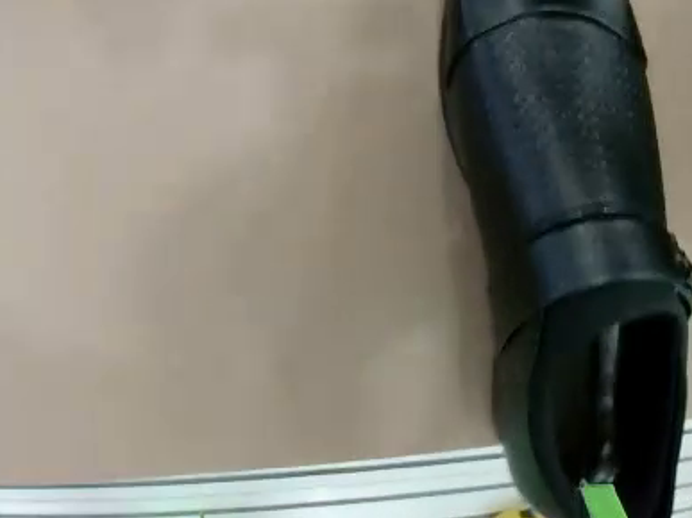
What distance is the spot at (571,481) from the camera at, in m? 0.222
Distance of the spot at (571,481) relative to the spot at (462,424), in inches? 3.5
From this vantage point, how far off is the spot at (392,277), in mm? 284
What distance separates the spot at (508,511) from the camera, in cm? 49.1
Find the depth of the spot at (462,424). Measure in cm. 30.8
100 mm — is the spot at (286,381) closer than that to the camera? no
